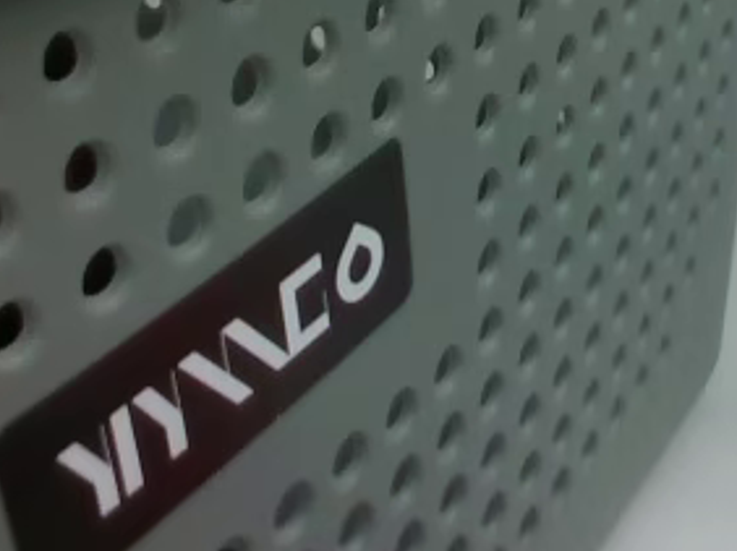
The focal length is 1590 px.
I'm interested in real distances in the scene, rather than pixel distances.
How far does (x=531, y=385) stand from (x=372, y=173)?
0.200 feet

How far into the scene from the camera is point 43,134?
131 millimetres

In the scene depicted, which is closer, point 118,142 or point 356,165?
point 118,142

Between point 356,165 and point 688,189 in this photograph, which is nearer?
point 356,165

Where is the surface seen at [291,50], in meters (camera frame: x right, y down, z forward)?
(-0.007, -0.022, 0.154)

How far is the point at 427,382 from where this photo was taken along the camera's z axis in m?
0.194

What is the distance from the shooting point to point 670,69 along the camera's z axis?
0.237 m

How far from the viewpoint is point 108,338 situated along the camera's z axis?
0.144 m

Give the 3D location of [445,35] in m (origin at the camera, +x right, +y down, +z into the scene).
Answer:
(0.008, -0.027, 0.176)

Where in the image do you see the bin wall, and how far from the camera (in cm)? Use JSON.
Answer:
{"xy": [226, 338], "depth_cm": 15.7}

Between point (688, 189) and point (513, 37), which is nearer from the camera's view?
point (513, 37)

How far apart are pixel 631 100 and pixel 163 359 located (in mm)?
100

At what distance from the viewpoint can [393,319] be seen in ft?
0.598

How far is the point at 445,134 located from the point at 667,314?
9.8cm

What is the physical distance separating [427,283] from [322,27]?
0.040 metres

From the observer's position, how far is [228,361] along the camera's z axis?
15.9cm

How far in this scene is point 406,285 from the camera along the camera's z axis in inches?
7.19

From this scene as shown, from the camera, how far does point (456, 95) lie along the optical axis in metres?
0.181
